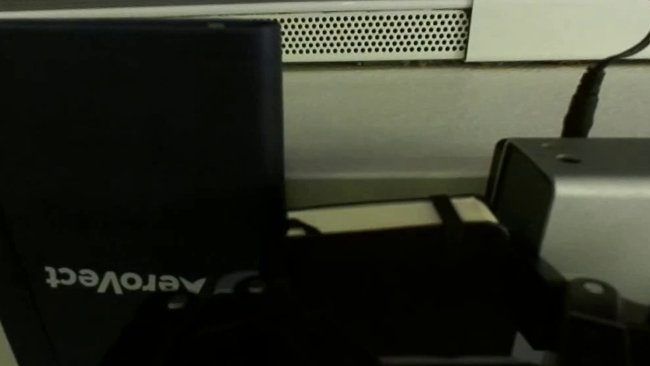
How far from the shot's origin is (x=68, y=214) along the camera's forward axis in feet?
0.646

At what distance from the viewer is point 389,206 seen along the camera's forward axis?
6.47 inches

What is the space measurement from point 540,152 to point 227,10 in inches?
10.40

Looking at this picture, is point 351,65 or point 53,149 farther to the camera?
point 351,65

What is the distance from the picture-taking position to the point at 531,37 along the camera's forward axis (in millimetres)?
354

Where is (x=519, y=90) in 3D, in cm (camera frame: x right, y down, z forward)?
(13.7, -6.5, 35.3)

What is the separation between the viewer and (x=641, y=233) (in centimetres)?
14.8

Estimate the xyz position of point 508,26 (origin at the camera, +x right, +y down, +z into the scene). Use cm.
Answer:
(12.8, -10.9, 35.2)

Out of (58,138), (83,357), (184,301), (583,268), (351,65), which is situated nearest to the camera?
(184,301)

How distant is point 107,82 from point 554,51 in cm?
31.0

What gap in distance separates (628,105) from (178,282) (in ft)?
1.036

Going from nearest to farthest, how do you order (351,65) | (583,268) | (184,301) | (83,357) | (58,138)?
(184,301) → (583,268) → (58,138) → (83,357) → (351,65)

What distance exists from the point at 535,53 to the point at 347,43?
135 millimetres

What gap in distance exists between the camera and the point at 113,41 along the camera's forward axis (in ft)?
0.547

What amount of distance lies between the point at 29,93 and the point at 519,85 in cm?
31.0

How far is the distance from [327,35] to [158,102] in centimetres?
21.3

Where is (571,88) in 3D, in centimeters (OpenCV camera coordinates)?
(17.3, -6.7, 35.3)

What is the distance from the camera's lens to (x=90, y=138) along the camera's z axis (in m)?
0.182

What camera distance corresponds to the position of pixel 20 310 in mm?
223

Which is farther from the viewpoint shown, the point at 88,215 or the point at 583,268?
the point at 88,215

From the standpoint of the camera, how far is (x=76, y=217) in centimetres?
19.7

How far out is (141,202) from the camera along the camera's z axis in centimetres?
19.3

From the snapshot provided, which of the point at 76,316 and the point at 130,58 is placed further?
the point at 76,316
